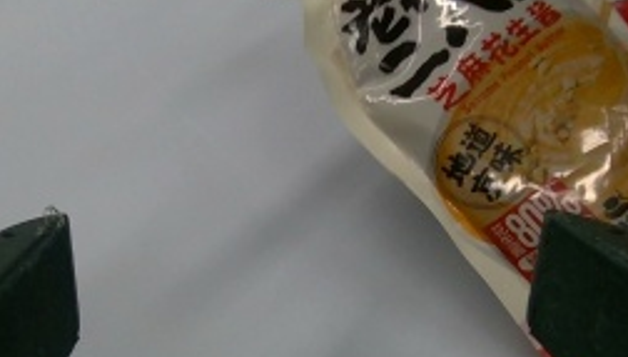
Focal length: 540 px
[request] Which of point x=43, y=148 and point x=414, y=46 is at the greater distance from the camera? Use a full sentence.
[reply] In this photo, of point x=43, y=148 and point x=414, y=46, the more distant one is point x=43, y=148.
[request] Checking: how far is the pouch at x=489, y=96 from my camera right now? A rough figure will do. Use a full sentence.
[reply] The pouch at x=489, y=96 sits 15 cm from the camera.
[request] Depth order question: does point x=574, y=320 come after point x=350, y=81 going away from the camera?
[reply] no
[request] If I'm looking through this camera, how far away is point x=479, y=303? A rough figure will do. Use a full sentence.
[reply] Point x=479, y=303 has a depth from the camera of 17 cm.
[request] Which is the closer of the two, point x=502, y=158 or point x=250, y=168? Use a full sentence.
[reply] Of point x=502, y=158 and point x=250, y=168, the one in front from the camera's view is point x=502, y=158.
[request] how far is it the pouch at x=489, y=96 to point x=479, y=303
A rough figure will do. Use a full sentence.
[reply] Point x=479, y=303 lies at a distance from the pouch at x=489, y=96 of about 6 cm.
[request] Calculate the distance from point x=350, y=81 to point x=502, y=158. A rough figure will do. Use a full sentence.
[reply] Point x=502, y=158 lies at a distance from point x=350, y=81 of about 4 cm.
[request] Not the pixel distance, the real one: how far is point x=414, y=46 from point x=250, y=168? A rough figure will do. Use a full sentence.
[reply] The distance from point x=414, y=46 to point x=250, y=168 is 9 cm.
